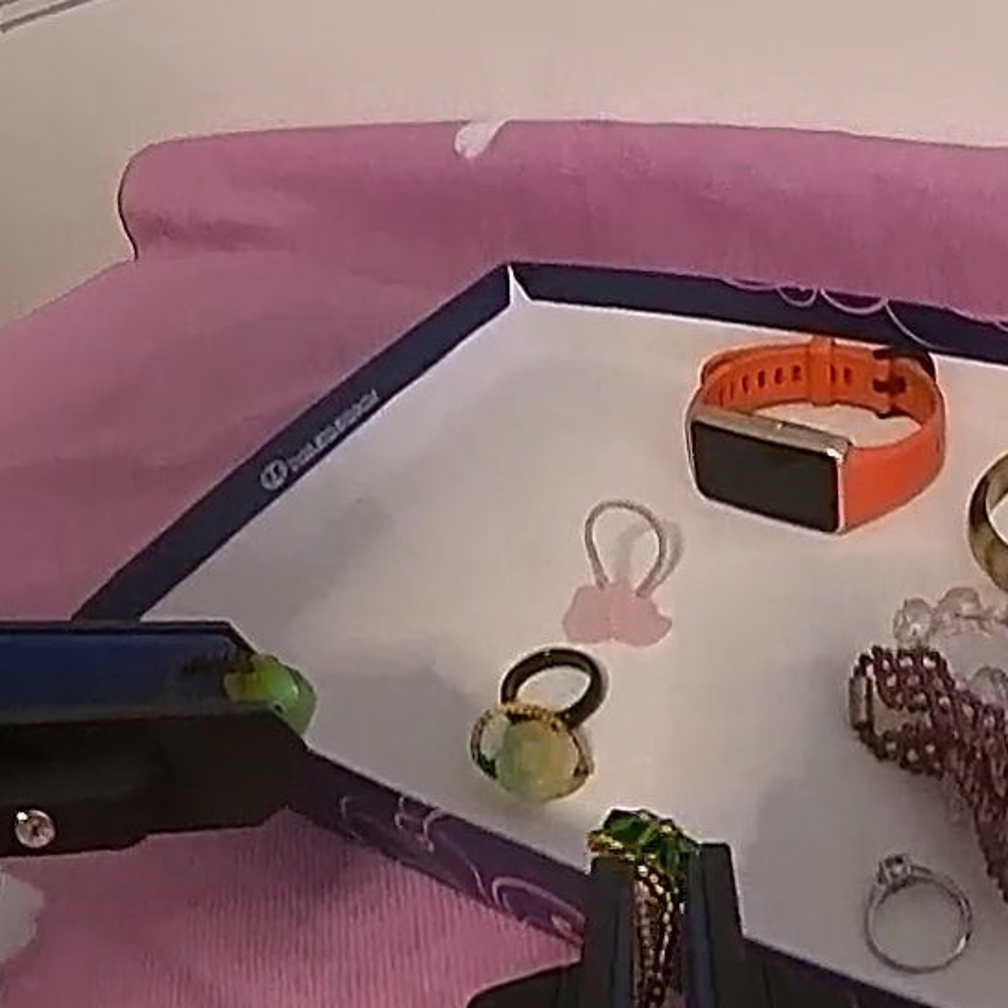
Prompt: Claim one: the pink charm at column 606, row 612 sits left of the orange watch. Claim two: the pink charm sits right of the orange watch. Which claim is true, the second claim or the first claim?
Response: The first claim

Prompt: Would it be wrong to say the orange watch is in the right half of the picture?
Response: No

